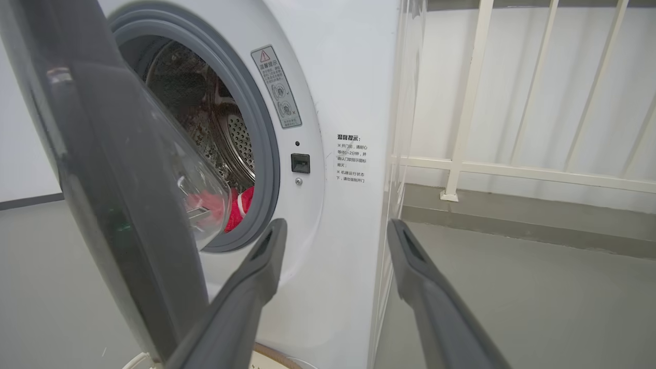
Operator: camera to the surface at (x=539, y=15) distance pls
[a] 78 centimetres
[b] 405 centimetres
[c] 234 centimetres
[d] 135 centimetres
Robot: [a] 78 centimetres
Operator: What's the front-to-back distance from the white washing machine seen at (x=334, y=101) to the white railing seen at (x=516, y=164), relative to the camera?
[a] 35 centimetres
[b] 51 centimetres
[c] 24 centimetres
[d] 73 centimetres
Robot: [d] 73 centimetres
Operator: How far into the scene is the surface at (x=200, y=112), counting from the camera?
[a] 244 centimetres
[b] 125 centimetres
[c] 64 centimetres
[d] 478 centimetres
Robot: [c] 64 centimetres
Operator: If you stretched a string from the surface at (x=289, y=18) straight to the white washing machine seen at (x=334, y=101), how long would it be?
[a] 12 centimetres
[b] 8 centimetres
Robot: [b] 8 centimetres
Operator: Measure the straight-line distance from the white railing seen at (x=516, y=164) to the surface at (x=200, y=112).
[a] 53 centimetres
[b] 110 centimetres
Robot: [b] 110 centimetres
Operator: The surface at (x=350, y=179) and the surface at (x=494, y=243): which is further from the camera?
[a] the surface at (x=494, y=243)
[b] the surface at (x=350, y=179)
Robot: [a] the surface at (x=494, y=243)
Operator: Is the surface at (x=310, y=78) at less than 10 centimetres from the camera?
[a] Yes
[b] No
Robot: [b] No
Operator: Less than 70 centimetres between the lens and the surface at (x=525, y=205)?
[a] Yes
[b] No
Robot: [b] No
